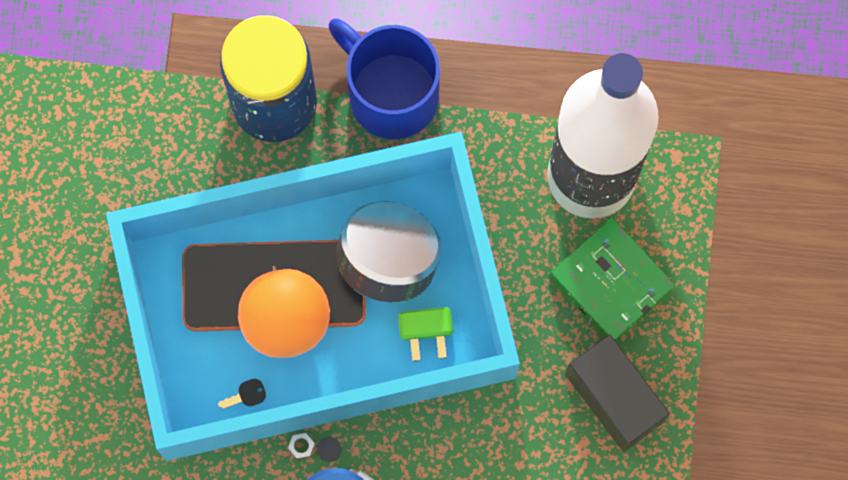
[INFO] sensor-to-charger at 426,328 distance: 1.90 meters
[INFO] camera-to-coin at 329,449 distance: 1.89 meters
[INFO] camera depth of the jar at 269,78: 1.82 meters
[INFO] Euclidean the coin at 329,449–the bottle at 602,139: 0.37 meters
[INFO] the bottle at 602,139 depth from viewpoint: 1.73 meters
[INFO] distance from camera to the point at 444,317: 1.90 meters
